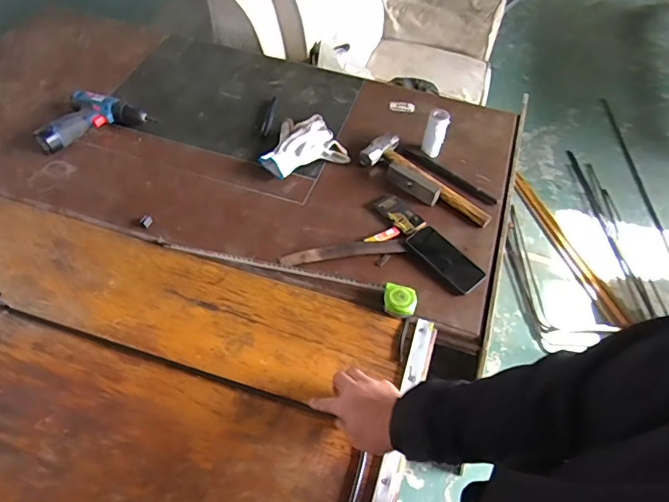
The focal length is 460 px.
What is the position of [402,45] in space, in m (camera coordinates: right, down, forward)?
(0.290, -0.865, 2.055)

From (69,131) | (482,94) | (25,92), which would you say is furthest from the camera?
(482,94)

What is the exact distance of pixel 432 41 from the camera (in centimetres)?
210.4

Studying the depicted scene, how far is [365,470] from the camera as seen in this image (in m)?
0.654

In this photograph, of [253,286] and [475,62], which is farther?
[475,62]

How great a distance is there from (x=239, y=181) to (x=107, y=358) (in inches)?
17.59

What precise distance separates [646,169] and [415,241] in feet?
6.231

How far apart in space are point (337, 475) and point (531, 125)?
222.9 cm

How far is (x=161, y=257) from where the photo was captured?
0.880 metres

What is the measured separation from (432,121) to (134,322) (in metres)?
0.728

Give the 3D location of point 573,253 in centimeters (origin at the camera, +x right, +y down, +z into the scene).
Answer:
(99.7, 1.8, 193.7)

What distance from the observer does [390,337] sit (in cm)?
79.9

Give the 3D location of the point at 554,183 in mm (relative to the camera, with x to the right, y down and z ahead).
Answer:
(1012, -304, 2164)

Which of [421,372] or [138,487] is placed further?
[421,372]

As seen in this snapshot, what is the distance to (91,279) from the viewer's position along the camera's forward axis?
84.6 centimetres

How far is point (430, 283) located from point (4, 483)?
2.450 feet

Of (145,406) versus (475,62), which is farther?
(475,62)

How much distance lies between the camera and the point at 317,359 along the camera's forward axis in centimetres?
76.5

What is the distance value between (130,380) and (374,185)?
25.25 inches

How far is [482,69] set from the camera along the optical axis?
2.022 metres

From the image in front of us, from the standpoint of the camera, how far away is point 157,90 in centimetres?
120.1

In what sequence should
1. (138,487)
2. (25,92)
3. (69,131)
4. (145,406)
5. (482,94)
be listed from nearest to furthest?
(138,487) → (145,406) → (69,131) → (25,92) → (482,94)

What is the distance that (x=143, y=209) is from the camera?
0.952 meters
